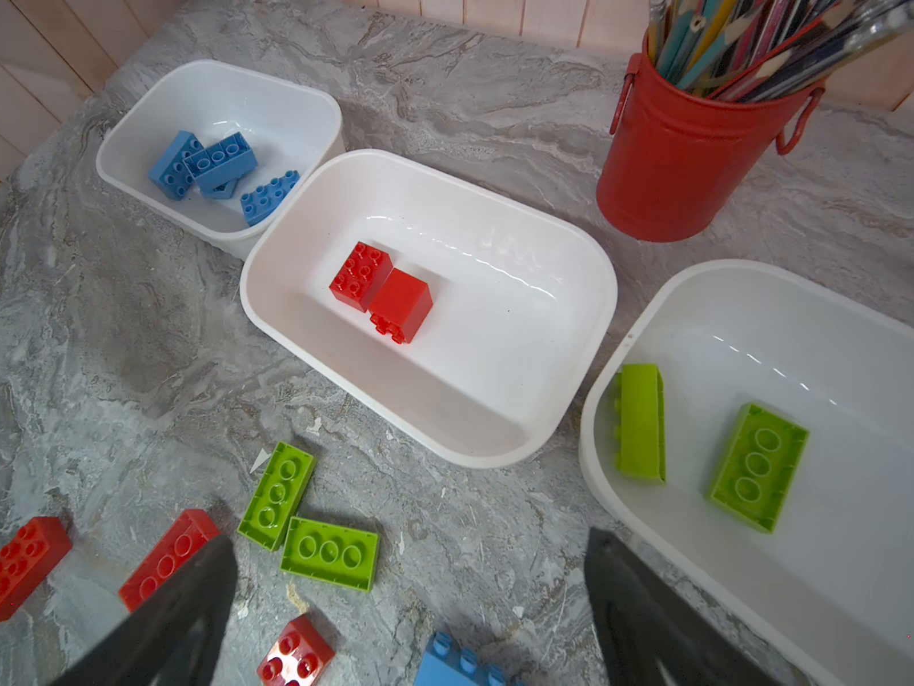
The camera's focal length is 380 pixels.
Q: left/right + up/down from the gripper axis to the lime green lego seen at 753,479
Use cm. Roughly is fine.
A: right: 20cm, down: 9cm
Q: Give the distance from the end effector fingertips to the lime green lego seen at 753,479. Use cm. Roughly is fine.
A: 25cm
